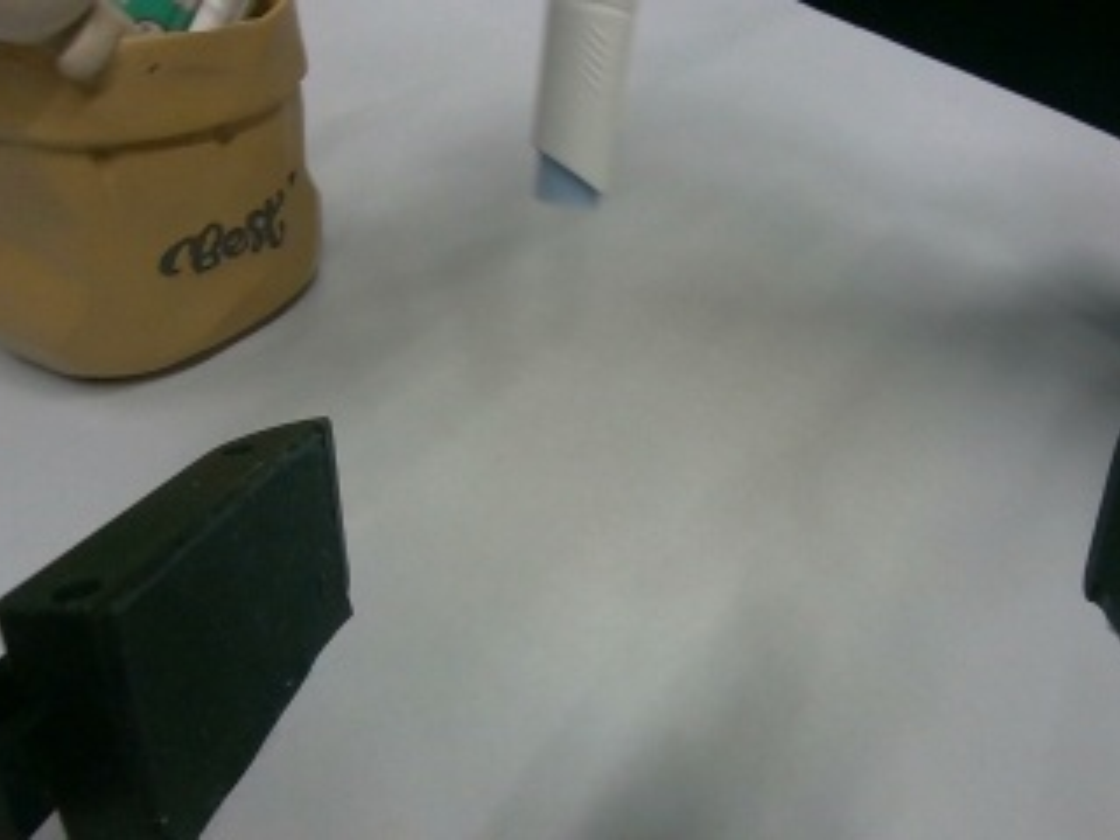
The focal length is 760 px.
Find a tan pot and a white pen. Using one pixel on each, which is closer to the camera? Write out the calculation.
Tan pot: pixel (120, 197), depth ≈ 14.9 cm
White pen: pixel (589, 113), depth ≈ 10.9 cm
Comparison: 10.9 < 14.9
Answer: white pen
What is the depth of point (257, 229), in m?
0.179
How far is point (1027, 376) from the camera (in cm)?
26.4
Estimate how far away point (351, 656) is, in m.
0.148
